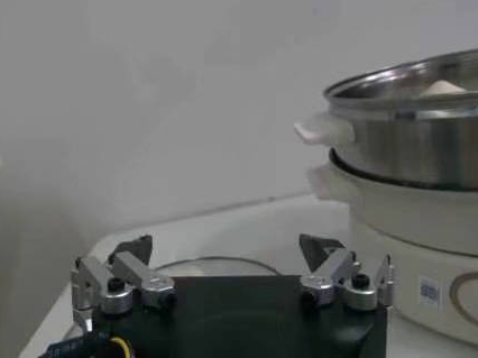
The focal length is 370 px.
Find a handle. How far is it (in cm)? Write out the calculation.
Pixel: (328, 130)
Edge pixels: (295, 129), (352, 129)
Span in pixels = 352 - 295 = 57 px
Actual span: about 5.8 cm
Distance = focal length * actual span / span in pixels = 370 * 5.8 / 57 = 37.6 cm
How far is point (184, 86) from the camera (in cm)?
67.2
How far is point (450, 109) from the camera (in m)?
0.255
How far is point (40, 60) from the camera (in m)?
0.674
